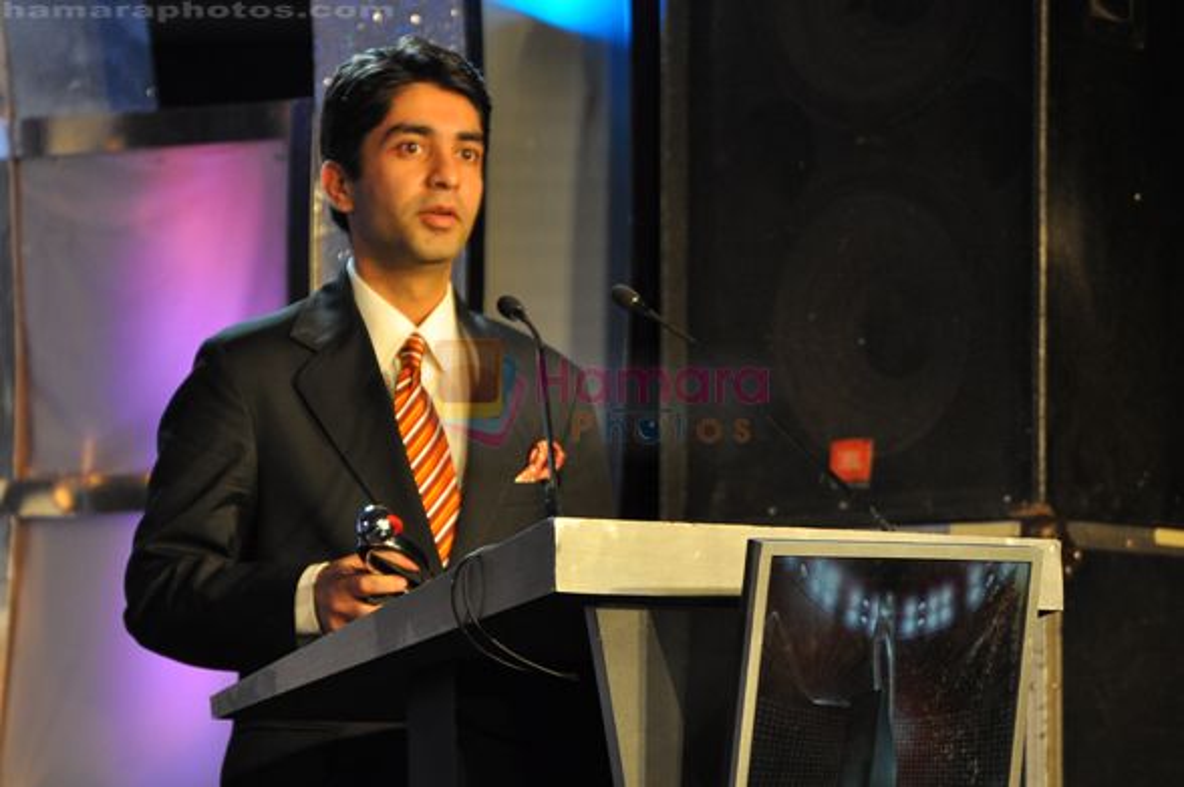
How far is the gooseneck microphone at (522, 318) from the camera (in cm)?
481.3
